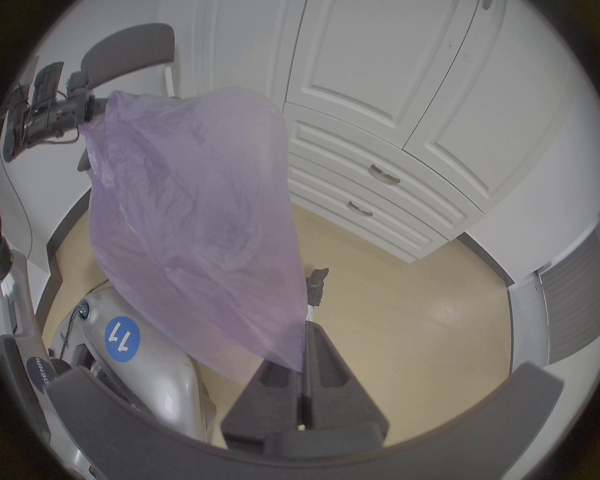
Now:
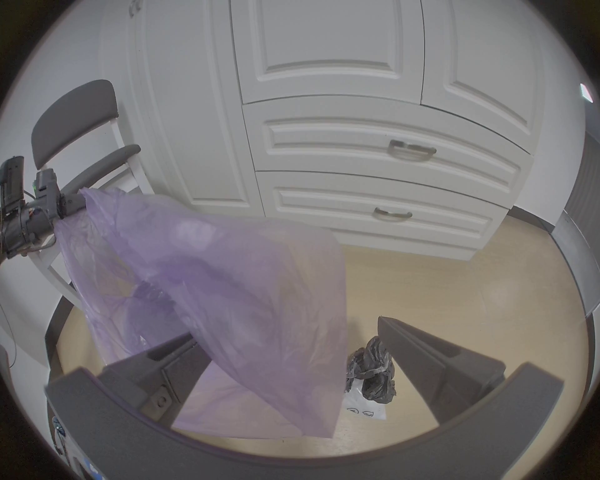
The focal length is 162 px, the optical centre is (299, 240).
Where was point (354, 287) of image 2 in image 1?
[318, 247]
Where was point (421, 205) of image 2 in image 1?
[381, 211]
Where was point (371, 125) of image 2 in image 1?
[363, 151]
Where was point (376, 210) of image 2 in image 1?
[350, 203]
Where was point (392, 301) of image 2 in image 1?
[340, 265]
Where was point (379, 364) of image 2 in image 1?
[314, 284]
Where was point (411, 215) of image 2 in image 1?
[372, 214]
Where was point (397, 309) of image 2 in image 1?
[341, 271]
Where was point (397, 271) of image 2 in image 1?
[352, 248]
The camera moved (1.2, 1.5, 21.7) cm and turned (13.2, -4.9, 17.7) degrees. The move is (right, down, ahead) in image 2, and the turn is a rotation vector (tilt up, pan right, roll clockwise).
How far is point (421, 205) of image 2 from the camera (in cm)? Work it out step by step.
In image 1: (381, 211)
Lens distortion: too large to triangulate
Depth by eye ≈ 37.3 cm
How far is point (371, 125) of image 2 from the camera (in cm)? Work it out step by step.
In image 1: (363, 151)
Lens distortion: too large to triangulate
Depth by eye ≈ 28.4 cm
